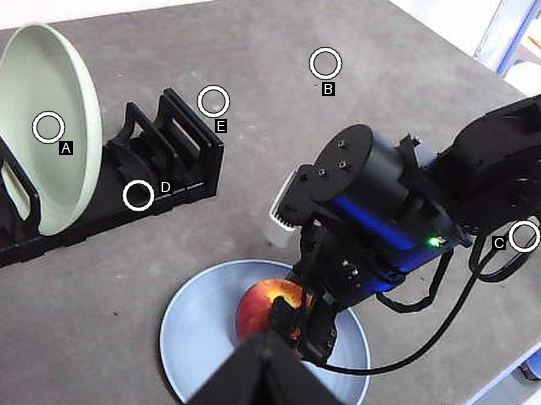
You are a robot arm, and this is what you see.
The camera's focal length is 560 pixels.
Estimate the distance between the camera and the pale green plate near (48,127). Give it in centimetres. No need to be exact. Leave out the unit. 56
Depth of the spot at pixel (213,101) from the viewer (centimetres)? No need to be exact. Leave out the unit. 81
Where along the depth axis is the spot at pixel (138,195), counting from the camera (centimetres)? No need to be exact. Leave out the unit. 63
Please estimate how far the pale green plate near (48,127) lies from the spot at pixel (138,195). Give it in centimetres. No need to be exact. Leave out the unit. 12
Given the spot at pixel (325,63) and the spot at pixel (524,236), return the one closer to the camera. spot at pixel (524,236)
